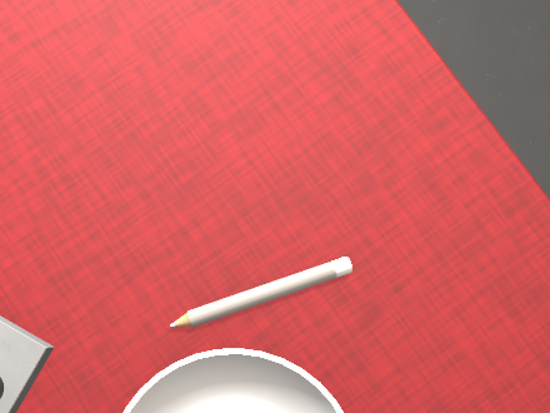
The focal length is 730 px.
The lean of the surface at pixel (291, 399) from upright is 52 deg.
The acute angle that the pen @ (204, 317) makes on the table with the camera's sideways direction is 20 deg.
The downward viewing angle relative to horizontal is 79 deg.
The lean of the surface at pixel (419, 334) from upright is 90 deg.
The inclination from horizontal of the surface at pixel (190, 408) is 23 deg.
